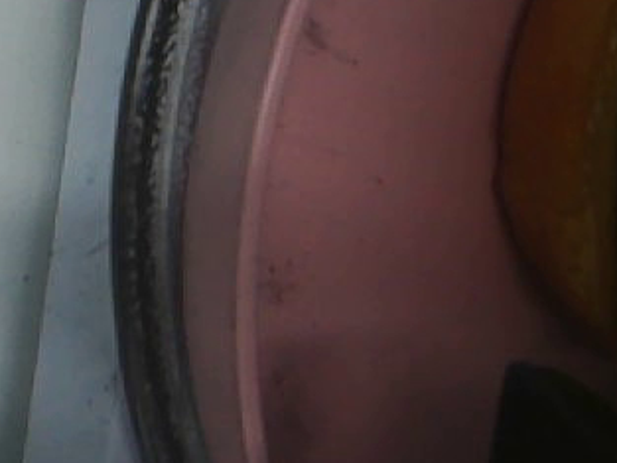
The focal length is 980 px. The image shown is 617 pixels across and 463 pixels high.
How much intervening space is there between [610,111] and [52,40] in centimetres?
10.8

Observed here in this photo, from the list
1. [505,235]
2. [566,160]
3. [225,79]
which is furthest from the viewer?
[505,235]

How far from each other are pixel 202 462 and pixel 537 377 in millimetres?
66

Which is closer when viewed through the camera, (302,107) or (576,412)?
(576,412)

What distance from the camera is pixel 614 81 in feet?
0.631

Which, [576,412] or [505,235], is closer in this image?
[576,412]

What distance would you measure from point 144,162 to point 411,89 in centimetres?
6.1

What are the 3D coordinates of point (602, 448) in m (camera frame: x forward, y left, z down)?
(0.100, -0.028, 0.021)

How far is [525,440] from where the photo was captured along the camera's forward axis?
4.54 inches

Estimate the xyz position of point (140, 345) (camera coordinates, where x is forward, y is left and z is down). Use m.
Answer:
(0.161, 0.028, 0.019)

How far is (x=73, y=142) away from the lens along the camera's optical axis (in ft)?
0.589

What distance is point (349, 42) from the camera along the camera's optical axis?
0.181 meters

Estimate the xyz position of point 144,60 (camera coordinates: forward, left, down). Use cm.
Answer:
(15.7, 2.6, -2.8)

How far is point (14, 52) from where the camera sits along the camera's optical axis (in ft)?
0.612

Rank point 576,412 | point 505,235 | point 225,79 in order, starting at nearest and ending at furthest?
point 576,412 → point 225,79 → point 505,235

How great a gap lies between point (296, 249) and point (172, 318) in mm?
32

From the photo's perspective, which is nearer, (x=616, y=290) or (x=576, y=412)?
(x=576, y=412)

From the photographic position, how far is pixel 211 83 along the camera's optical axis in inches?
6.01

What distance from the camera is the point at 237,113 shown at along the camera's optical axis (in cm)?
14.3

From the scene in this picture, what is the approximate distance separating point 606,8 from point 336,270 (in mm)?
70

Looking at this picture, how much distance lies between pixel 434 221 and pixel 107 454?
0.081m

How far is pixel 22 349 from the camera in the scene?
0.200 m

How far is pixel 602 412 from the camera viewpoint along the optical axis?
0.109 m
